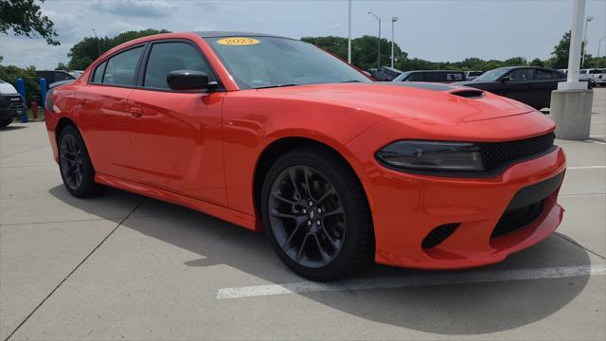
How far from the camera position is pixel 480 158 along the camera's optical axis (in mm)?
2289

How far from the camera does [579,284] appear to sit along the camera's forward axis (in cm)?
271

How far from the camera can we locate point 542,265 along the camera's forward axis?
297 centimetres

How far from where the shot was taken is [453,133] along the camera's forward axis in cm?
229

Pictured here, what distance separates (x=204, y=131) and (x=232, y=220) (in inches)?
24.3

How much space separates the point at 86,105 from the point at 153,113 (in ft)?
3.94

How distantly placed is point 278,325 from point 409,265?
2.34ft

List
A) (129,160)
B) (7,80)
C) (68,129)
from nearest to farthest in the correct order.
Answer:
(129,160) → (68,129) → (7,80)

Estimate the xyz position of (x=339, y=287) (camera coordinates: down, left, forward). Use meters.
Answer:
(0.67, -0.21, 2.74)

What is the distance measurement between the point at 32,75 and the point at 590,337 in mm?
23175

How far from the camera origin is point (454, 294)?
263cm

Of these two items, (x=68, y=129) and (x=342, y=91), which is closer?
(x=342, y=91)

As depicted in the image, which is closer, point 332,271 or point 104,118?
point 332,271

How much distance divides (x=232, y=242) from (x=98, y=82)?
2.22m

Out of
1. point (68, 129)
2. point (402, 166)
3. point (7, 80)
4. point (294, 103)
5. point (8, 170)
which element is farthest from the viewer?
point (7, 80)

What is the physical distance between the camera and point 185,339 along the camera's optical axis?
226cm

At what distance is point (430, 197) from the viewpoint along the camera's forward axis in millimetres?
2248

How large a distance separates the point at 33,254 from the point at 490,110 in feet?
10.4

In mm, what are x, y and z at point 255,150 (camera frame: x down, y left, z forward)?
(-123, 288, 2887)

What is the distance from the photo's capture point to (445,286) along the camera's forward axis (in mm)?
2723

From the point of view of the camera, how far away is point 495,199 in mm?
2258

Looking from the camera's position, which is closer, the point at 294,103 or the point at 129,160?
the point at 294,103

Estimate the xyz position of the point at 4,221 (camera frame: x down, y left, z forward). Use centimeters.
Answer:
(45, 263, 423)
